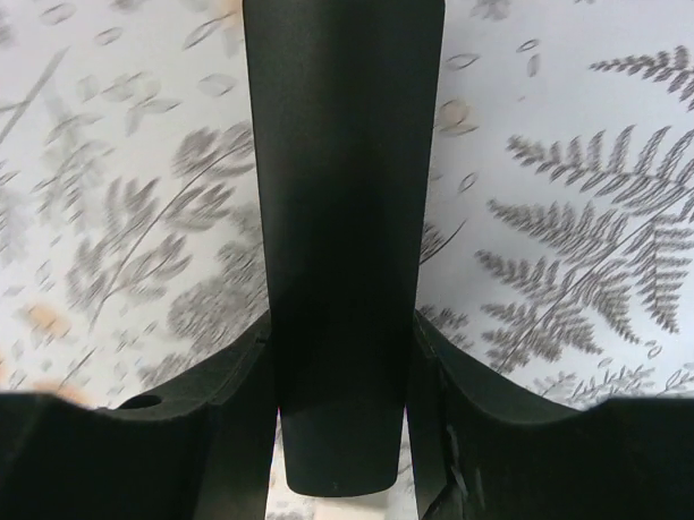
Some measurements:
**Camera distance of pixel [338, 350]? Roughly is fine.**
12 cm

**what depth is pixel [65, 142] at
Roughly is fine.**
15 cm

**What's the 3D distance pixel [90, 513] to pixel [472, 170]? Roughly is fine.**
12 cm

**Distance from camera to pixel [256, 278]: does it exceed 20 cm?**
no

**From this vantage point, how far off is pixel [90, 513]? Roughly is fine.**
4 cm

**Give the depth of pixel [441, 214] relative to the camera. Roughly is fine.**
14 cm

